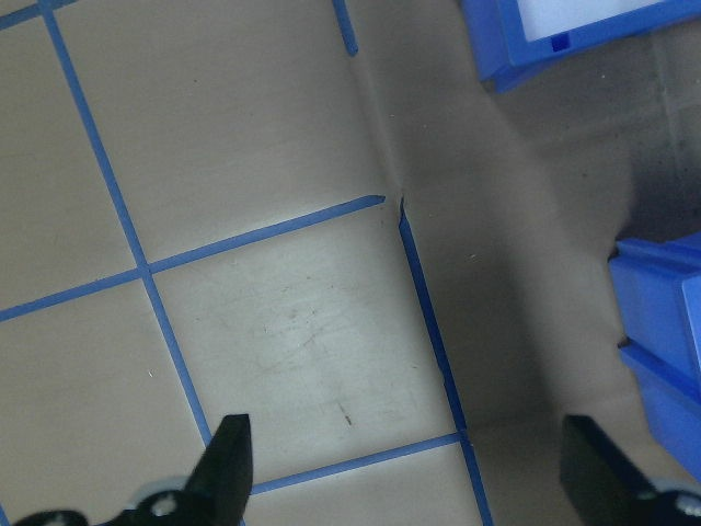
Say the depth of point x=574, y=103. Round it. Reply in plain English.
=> Depth: 42 centimeters.
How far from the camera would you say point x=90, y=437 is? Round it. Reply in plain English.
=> Close to 50 centimeters.
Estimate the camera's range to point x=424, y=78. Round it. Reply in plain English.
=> 43 centimeters, roughly.
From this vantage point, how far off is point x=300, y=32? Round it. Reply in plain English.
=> 43 centimeters from the camera.
